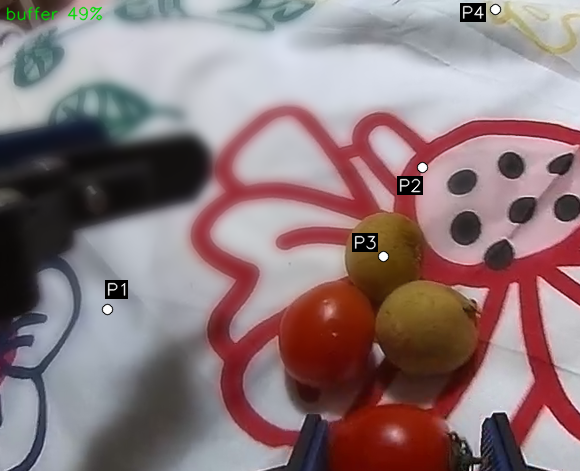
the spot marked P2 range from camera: 0.193m
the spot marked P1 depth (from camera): 0.166m
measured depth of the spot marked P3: 0.154m
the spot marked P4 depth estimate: 0.228m
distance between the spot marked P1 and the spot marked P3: 0.090m
